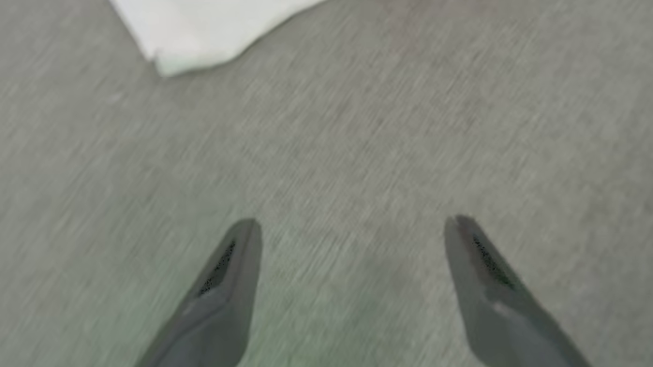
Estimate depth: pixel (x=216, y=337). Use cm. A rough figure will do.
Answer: Around 8 centimetres
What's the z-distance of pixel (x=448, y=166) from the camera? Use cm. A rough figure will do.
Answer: Around 16 centimetres
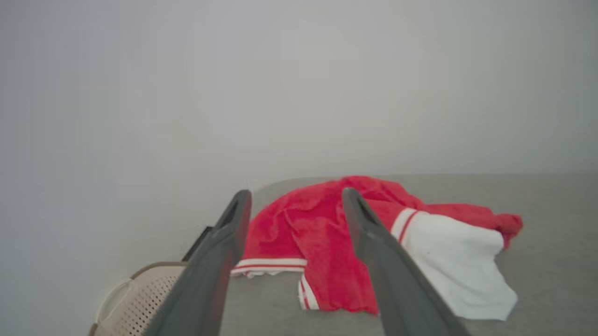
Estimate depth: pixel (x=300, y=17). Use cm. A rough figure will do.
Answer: Around 44 centimetres
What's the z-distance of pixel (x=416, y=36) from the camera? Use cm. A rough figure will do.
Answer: Around 42 centimetres
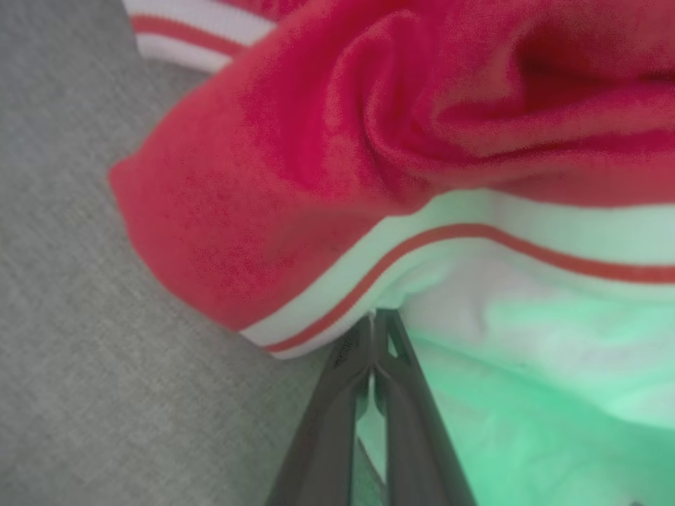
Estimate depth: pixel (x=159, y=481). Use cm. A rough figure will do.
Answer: Around 10 centimetres
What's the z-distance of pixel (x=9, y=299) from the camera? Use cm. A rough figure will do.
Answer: Around 9 centimetres
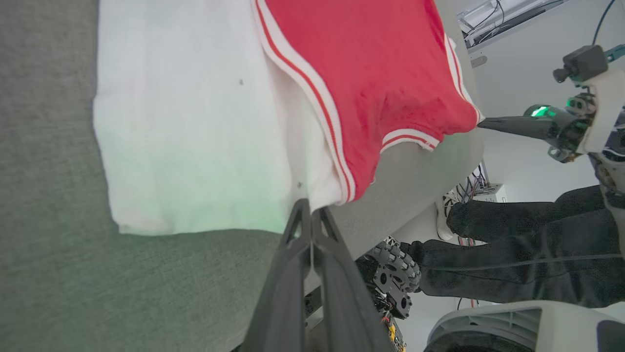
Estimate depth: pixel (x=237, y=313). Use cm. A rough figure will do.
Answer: Around 15 centimetres
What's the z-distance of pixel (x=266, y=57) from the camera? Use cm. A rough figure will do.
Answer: Around 14 centimetres
